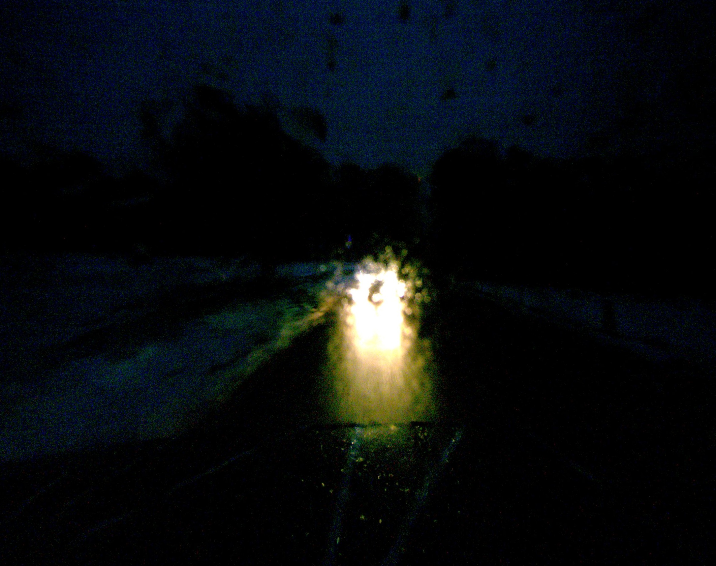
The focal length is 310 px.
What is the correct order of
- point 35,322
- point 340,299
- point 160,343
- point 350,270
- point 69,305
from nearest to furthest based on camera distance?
point 160,343 < point 35,322 < point 69,305 < point 340,299 < point 350,270

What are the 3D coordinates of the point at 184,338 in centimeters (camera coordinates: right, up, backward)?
(-354, -111, -630)

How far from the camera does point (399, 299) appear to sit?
15.0 meters

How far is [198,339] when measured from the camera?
644 centimetres

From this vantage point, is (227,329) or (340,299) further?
(340,299)

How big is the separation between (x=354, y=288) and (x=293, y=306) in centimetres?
1005

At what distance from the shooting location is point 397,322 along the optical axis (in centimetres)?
900

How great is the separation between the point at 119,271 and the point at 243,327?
1559 centimetres

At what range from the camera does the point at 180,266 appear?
2455 cm

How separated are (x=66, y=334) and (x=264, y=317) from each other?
4.12 m

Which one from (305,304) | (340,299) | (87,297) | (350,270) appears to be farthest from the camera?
(350,270)

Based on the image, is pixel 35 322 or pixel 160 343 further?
pixel 35 322

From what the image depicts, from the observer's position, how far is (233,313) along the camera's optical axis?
8.69m

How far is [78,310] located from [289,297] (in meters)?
6.53

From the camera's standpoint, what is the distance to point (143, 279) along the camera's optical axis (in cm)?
1393

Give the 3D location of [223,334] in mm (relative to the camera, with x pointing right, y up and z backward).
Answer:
(-2984, -1127, -6857)

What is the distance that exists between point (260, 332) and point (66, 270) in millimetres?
17088

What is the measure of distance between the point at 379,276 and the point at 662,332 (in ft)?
43.2

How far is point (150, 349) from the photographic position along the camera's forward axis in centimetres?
559

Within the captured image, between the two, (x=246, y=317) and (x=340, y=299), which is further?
(x=340, y=299)

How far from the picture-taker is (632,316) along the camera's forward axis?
18000 millimetres

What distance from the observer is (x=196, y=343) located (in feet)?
20.5

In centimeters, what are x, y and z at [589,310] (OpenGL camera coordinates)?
(1484, -173, -1969)
